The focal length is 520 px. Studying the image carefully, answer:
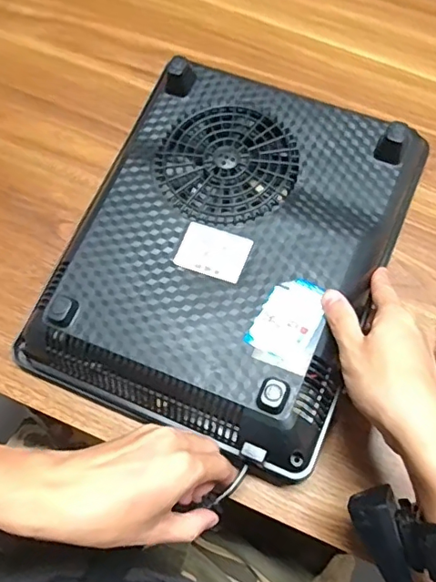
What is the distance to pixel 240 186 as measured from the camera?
456 mm

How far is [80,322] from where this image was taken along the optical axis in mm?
413

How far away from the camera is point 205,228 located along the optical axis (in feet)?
1.445

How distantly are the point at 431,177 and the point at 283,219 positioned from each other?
0.186 m

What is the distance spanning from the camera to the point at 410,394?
12.61 inches

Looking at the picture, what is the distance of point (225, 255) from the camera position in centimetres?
42.8

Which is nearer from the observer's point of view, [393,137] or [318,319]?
[318,319]

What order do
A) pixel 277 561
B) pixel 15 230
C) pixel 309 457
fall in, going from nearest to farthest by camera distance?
pixel 309 457 → pixel 15 230 → pixel 277 561

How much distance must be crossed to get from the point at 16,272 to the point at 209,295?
0.648ft

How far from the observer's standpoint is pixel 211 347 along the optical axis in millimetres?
396

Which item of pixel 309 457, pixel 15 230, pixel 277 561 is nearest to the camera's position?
pixel 309 457

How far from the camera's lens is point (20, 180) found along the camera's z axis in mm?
530

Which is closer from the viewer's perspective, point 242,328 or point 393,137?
point 242,328

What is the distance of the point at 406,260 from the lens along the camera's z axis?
0.493 m

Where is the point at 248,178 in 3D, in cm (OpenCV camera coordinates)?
(2.7, -9.4, 45.7)

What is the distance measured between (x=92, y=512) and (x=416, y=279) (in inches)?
13.71

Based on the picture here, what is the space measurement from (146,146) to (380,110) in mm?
253

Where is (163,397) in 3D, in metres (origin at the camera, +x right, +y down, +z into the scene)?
(-0.043, 0.085, 0.407)

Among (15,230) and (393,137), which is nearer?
(393,137)

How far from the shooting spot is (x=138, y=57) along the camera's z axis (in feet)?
1.943

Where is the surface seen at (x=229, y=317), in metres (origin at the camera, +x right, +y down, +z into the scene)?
(0.009, 0.021, 0.404)

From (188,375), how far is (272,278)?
0.101 metres

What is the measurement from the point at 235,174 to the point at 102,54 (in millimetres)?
245
